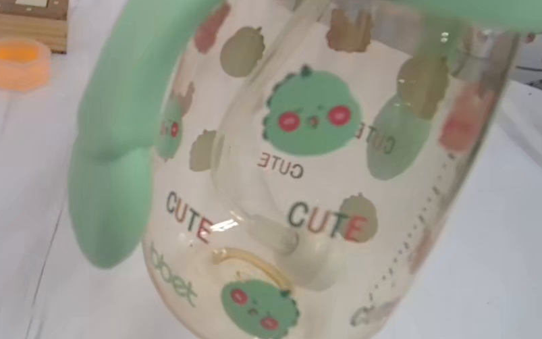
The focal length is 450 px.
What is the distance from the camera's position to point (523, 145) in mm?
458

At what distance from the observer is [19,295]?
17.7 centimetres

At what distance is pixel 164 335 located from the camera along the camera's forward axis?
7.53 inches

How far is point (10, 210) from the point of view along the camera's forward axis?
0.210 m

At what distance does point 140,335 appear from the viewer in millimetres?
187

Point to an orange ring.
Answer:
(19,63)

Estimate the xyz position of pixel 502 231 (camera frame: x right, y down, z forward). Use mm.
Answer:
(135, 37, 342)

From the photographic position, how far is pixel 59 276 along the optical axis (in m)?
0.192

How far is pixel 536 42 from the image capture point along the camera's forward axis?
2.075 ft

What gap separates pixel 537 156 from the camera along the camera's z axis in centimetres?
44.9

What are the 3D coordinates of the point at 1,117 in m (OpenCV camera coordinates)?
(-0.176, -0.033, 0.264)
